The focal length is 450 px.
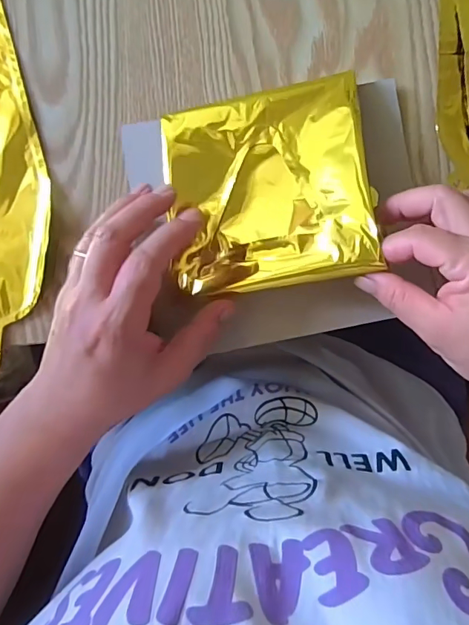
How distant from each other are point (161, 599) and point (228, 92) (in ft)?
0.951

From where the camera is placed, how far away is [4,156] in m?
0.323

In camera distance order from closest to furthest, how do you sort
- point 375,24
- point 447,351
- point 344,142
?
point 447,351 < point 344,142 < point 375,24

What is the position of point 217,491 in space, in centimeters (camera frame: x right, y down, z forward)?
(-0.6, 9.9, 27.2)

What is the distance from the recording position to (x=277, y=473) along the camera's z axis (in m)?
0.283

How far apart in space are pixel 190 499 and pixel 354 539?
0.095 m

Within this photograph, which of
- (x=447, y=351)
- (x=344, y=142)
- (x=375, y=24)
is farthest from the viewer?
(x=375, y=24)

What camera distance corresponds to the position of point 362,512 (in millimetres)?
234

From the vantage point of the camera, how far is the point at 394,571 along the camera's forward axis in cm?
19.6

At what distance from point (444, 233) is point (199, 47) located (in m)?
0.217

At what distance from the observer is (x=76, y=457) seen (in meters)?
0.300

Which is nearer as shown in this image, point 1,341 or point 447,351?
point 447,351

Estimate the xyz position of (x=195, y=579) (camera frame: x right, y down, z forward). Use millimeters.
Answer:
(-13, 107, 202)

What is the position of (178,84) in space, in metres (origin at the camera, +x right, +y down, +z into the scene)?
(-0.037, -0.162, 0.309)

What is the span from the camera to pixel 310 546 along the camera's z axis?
21.2 centimetres

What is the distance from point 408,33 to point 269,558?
0.337 m

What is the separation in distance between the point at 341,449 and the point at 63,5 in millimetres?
368

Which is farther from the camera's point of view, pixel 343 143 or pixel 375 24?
pixel 375 24

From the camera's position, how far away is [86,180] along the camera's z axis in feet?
1.046

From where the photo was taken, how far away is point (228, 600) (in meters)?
0.195

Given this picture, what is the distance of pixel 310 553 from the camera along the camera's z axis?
21.0cm

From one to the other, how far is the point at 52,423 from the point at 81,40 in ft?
0.834
